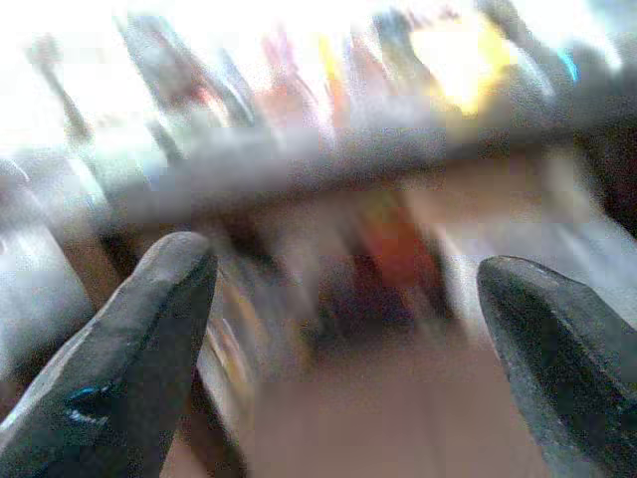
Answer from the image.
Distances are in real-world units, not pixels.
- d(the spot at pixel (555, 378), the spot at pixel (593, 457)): 13 millimetres.
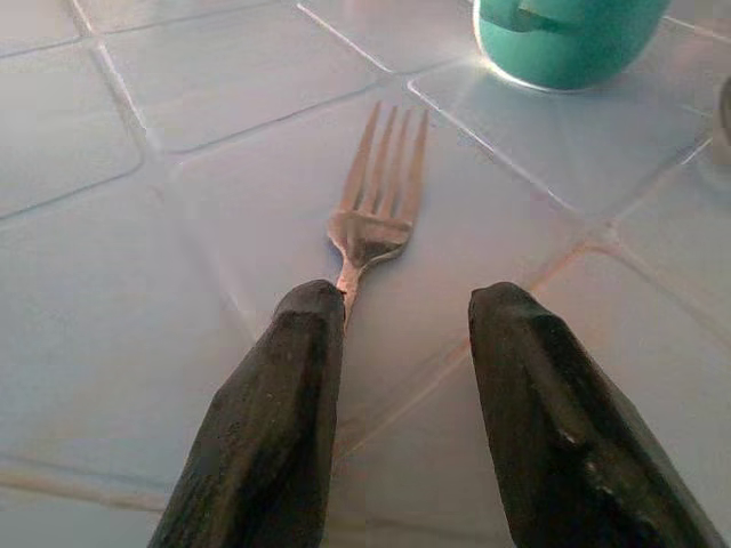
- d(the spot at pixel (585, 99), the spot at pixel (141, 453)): 195 millimetres.
